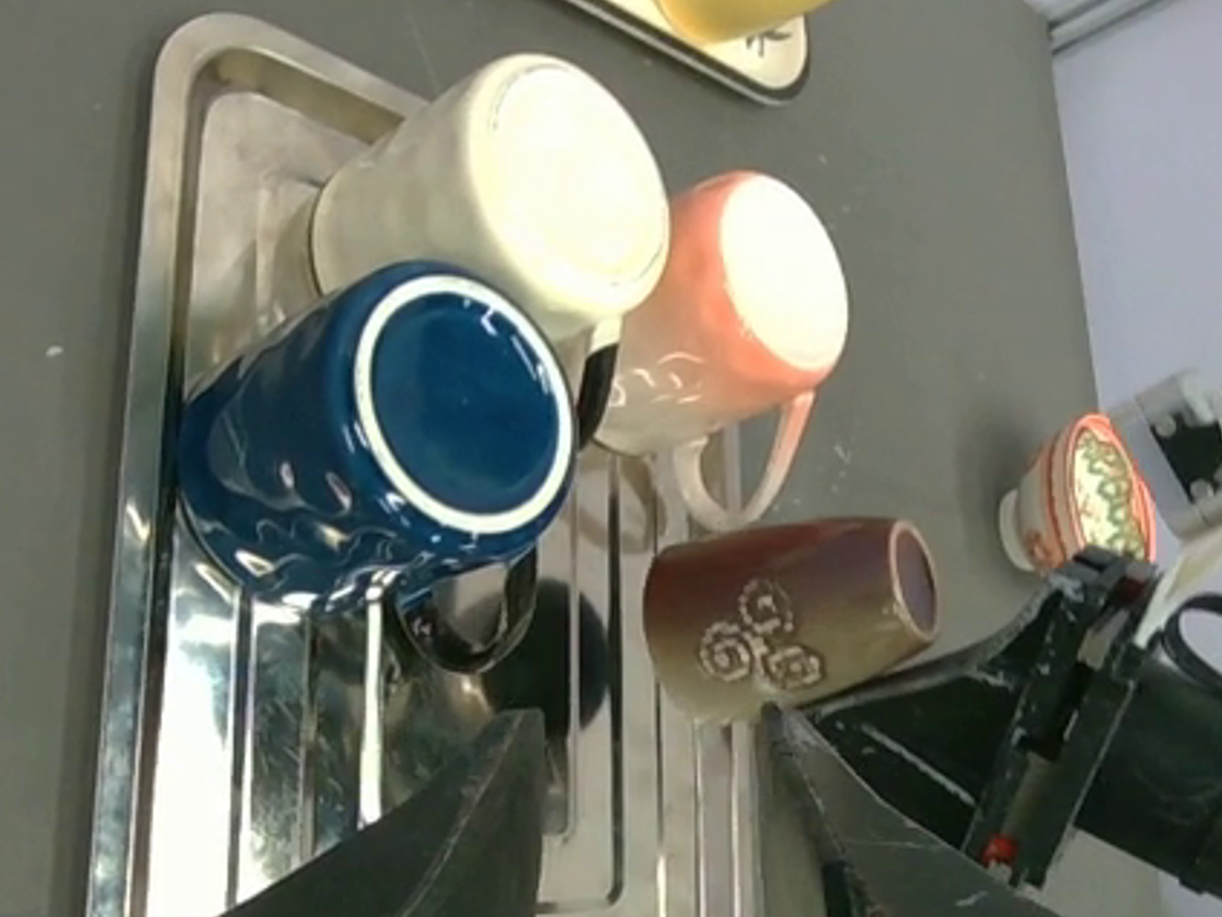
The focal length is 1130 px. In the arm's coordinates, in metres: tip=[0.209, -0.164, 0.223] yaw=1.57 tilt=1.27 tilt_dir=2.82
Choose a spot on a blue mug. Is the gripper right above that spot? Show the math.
Blue mug: pixel (378, 454)
Going straight down, the gripper lands at: (100, 811)
Gap right in the image ≈ 0.027 m
Gap up in the image ≈ 0.083 m
Image right, in the arm's axes = (cos(yaw), sin(yaw)) = (cos(1.57), sin(1.57)) = (0.001, 1.000)
Image up, in the arm's axes = (-sin(yaw), cos(yaw)) = (-1.000, 0.001)
Move = gap right × image right + gap up × image up = 0.027 × (0.001, 1.000) + 0.083 × (-1.000, 0.001) = (-0.083, 0.027) m
Target = tip + move = (0.209, -0.164) + (-0.083, 0.027) = (0.126, -0.137) m
Length of the move = √((-0.083)² + 0.027²) = 0.087 m
Lined up (within 0.02 m)? 0.087 ≥ 0.02, so no
